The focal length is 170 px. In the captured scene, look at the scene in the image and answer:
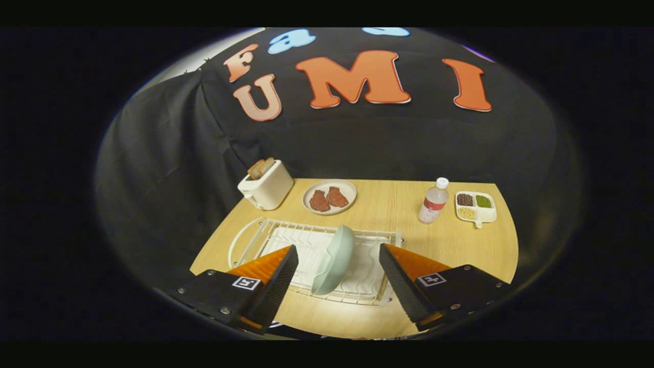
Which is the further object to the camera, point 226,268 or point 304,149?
point 304,149

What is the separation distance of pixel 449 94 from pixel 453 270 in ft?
1.760

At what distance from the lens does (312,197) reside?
0.596 meters

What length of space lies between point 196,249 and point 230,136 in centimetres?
87.6

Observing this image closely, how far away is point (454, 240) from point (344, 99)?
58.8cm

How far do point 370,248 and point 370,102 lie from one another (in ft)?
1.609

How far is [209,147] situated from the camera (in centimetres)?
75.9

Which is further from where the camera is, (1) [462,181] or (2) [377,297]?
(1) [462,181]

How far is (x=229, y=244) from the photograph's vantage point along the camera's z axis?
53.0 cm

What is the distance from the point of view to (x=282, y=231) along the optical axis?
0.514 metres

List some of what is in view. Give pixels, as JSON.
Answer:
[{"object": "pale green round plate", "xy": [334, 260]}]

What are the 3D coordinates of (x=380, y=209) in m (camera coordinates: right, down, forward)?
(0.151, 0.068, 0.504)

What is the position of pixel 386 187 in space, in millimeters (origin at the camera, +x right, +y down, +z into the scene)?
(190, -12, 569)

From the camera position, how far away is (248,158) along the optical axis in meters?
0.849

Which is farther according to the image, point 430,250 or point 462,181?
point 462,181

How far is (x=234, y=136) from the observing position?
0.764 m

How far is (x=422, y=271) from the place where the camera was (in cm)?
8.8

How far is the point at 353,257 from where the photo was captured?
396 mm
